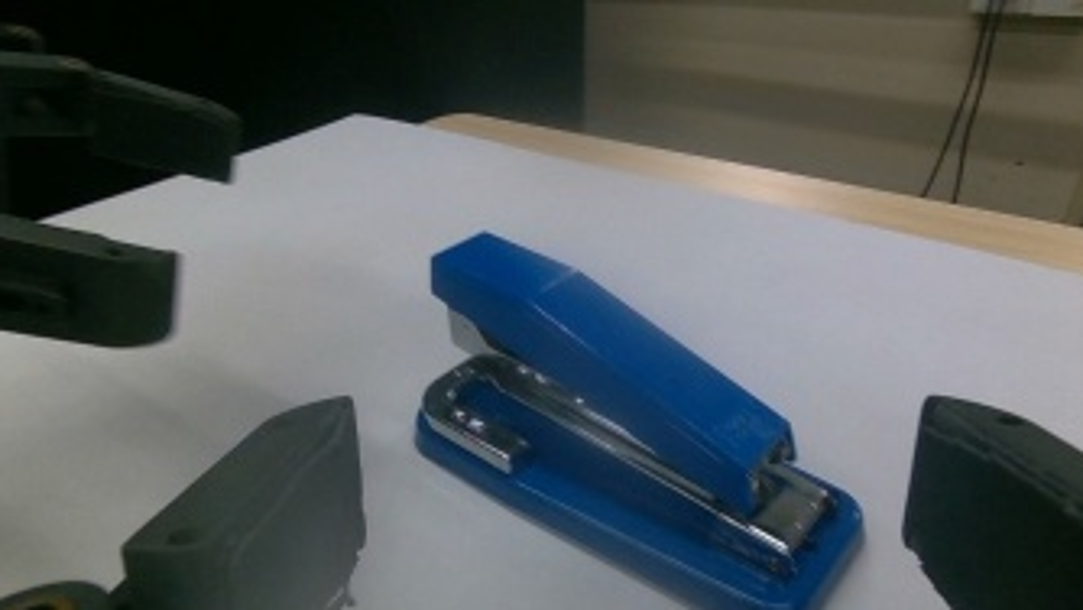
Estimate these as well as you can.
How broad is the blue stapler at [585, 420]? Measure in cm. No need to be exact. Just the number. 6
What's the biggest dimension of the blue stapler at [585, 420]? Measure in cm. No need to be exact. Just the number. 13
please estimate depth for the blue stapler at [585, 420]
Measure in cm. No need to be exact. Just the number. 19
